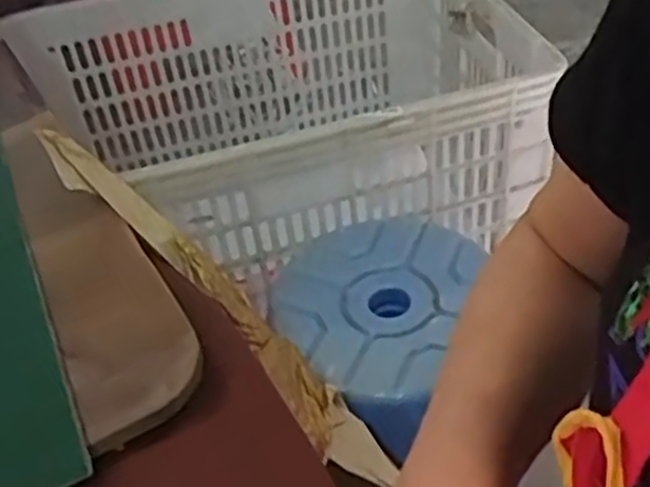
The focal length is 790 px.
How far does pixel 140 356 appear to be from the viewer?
468 mm

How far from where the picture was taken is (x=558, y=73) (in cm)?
90.0

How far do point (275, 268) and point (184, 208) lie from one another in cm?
15.2

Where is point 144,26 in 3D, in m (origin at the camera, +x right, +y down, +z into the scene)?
(-0.277, -0.332, 1.191)

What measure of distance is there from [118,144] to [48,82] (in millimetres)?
172

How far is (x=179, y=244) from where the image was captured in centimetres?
56.6

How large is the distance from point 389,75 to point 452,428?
3.738 feet

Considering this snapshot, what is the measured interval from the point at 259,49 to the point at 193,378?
3.110 ft

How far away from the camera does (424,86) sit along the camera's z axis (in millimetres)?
1393

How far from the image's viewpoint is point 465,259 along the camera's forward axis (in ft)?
2.839

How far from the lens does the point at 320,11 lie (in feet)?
4.153

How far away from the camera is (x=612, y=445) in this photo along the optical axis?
9.03 inches

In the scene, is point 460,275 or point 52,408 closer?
point 52,408

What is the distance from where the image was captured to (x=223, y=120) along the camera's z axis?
137.0 centimetres

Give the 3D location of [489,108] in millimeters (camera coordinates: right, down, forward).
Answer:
(190, -157, 899)

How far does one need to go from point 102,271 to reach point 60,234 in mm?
55

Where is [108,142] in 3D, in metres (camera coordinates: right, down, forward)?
(-0.365, -0.171, 1.327)

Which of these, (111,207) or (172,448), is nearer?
(172,448)

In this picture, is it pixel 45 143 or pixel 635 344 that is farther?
pixel 45 143

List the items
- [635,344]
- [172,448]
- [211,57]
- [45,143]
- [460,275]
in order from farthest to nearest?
[211,57]
[460,275]
[45,143]
[172,448]
[635,344]

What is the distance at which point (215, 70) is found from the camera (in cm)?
130.7

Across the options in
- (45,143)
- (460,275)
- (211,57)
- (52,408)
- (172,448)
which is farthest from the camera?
(211,57)

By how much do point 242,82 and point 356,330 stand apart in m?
0.674
